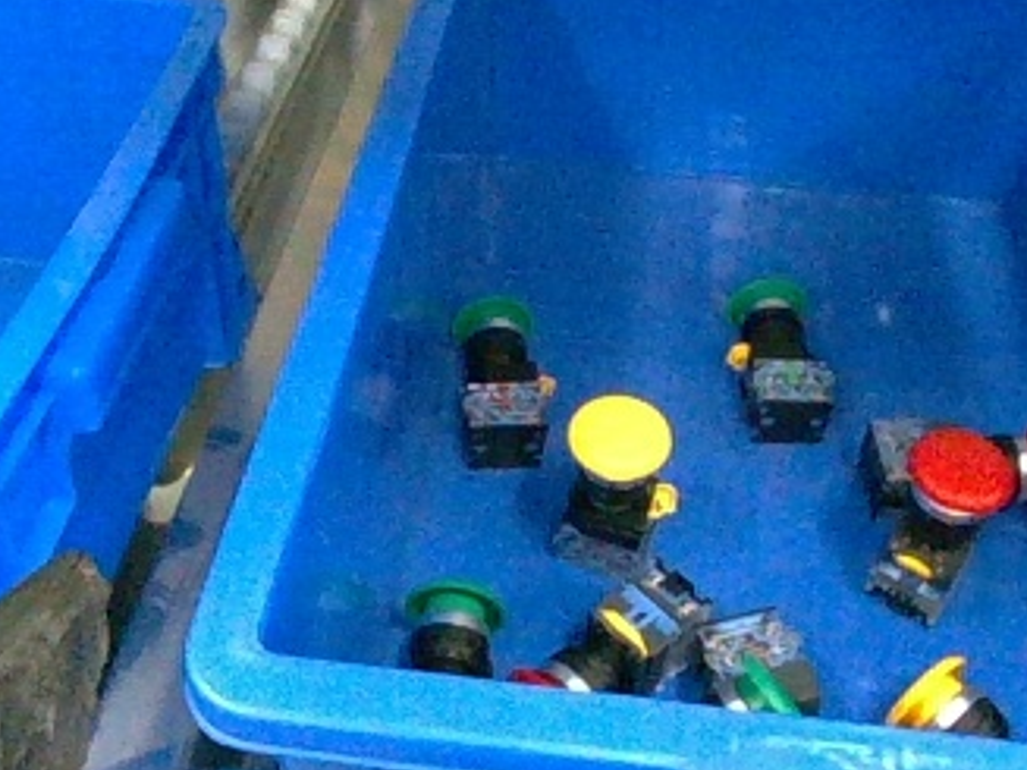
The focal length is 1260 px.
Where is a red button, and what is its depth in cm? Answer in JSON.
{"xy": [956, 466], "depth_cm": 50.3}
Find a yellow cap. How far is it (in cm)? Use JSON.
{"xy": [623, 441], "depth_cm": 50.6}
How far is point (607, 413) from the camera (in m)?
0.519
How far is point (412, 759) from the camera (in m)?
0.284
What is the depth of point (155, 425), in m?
0.500
